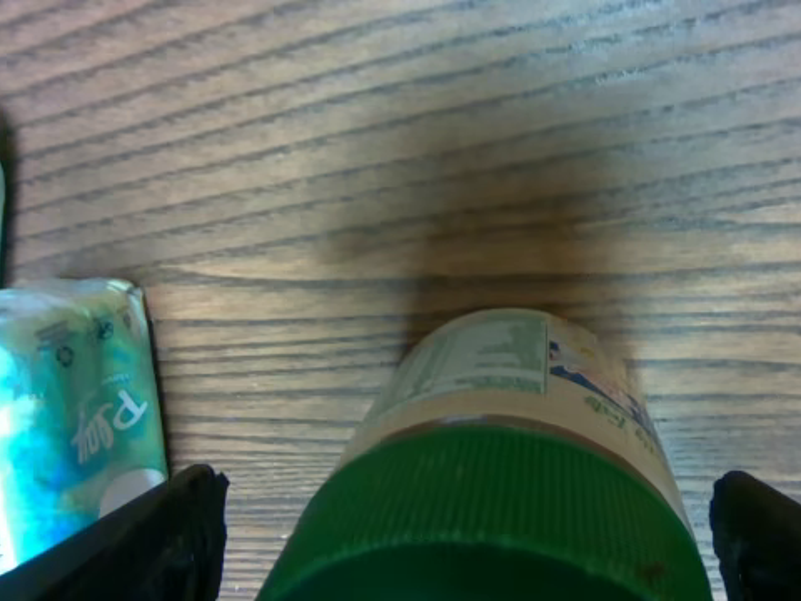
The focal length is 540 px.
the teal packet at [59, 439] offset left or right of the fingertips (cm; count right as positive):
-9.2
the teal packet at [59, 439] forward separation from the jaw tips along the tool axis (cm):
2.0
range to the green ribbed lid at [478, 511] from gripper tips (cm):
3.3
